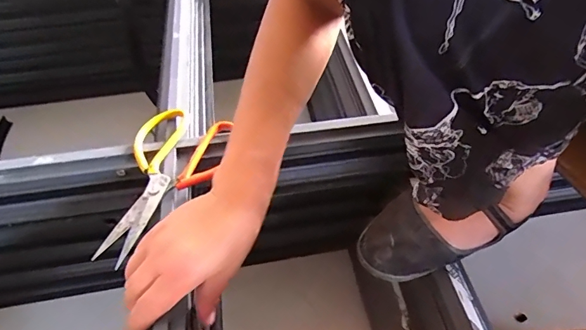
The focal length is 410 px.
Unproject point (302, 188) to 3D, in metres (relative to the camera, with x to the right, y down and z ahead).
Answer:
(0.012, 0.031, 0.539)

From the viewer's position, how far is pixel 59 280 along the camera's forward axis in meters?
0.695

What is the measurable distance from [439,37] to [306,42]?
22.2 cm

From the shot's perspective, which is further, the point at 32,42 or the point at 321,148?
the point at 32,42

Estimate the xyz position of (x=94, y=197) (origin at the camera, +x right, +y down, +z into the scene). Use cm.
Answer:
(-24.3, 3.9, 50.7)

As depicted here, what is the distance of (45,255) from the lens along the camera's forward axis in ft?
1.991

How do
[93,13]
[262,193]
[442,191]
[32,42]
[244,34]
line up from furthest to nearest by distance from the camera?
[244,34], [32,42], [93,13], [262,193], [442,191]

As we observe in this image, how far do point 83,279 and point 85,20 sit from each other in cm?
58.7

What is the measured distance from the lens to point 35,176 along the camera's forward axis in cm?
47.3

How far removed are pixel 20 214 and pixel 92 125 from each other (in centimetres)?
75.7

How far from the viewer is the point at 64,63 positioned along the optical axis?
1.089 m

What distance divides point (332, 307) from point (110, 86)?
0.862 meters

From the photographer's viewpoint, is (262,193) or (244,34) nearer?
(262,193)

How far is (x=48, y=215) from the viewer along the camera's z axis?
0.509 m

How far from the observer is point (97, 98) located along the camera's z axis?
1.181m

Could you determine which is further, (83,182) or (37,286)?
(37,286)

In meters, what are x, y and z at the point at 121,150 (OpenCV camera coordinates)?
(-0.202, -0.017, 0.487)

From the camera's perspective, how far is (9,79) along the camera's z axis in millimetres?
1096

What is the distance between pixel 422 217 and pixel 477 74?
280 millimetres

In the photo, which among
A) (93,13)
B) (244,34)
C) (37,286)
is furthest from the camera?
(244,34)

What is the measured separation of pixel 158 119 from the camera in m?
0.507

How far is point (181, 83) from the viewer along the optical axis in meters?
0.574

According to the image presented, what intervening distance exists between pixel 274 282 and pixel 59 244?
35.2 centimetres
